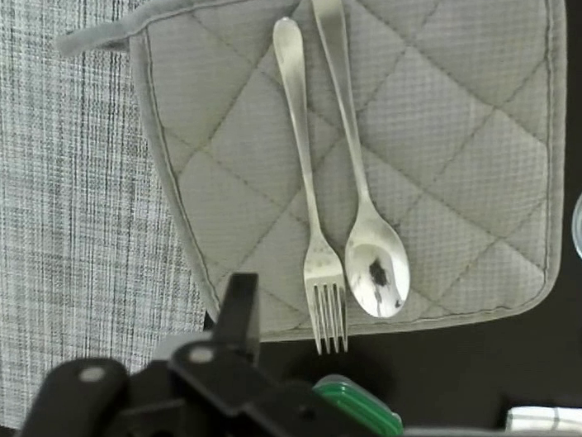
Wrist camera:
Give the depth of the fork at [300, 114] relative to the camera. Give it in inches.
11.7 in

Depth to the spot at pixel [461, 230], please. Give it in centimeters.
32.3 cm

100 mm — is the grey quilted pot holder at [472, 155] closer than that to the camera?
no

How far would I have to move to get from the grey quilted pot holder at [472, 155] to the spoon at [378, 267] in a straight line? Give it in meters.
0.073 m

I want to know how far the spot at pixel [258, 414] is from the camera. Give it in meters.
0.090 m

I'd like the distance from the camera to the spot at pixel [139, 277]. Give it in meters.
0.480 m

